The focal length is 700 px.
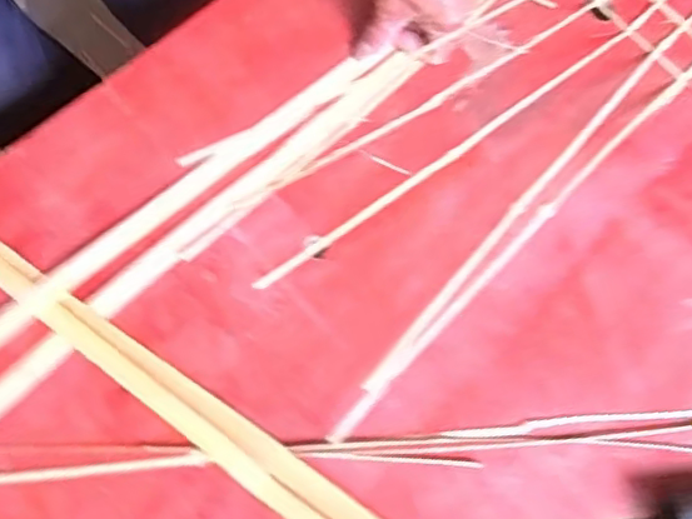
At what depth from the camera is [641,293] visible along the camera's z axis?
538 millimetres

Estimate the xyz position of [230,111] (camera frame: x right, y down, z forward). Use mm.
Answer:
(-94, -122, 570)

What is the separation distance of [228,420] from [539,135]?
326 mm

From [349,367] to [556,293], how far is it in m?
0.17

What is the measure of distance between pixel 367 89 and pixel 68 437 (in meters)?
0.35

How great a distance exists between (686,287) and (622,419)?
0.379ft

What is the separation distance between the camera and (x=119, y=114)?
56.4cm

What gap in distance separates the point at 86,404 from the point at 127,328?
6.2cm

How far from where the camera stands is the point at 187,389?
1.676ft

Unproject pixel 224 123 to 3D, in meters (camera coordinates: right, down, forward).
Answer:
(-0.099, -0.112, 0.567)

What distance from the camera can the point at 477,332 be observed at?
1.786ft

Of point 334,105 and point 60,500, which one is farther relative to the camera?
point 334,105

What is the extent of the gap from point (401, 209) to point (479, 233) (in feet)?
0.21

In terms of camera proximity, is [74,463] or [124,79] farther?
[124,79]

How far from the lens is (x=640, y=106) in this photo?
583 mm

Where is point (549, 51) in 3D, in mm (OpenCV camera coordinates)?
(179, -183, 605)

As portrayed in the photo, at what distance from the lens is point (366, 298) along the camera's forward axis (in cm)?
54.6

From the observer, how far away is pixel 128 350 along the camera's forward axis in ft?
1.71

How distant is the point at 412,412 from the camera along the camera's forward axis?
0.53 meters

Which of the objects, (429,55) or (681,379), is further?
(429,55)

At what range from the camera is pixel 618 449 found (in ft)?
1.69
